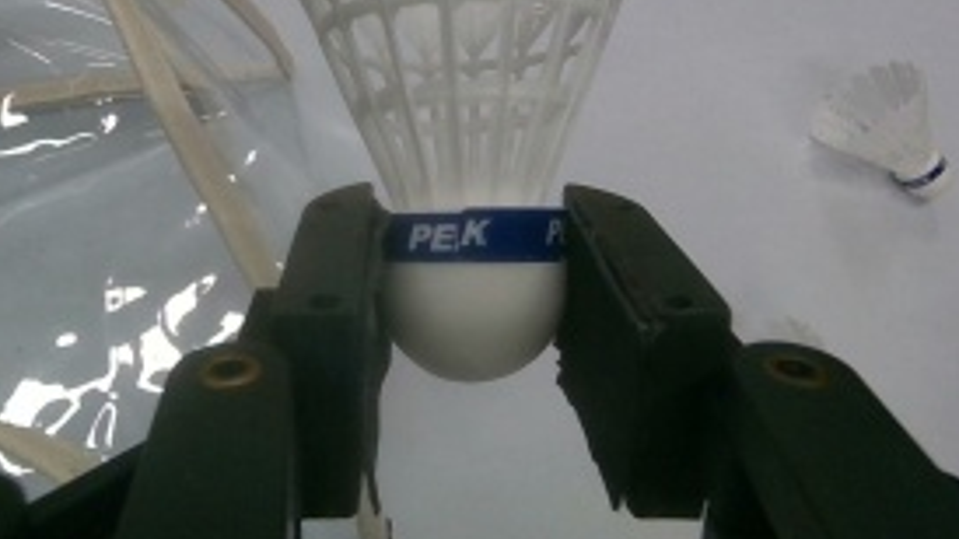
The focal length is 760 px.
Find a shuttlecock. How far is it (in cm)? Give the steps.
Position in the image: (873, 117)
Endpoints: (872, 163), (922, 75)
Apparent span = √((922 − 872)² + (163 − 75)²) = 101 px
True span ≈ 5.7 cm
Depth = focal length × true span / apparent span = 760 × 5.7 / 101 = 42.9 cm
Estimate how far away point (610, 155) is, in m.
0.420
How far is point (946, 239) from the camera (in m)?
0.454
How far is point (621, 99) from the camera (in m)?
0.435
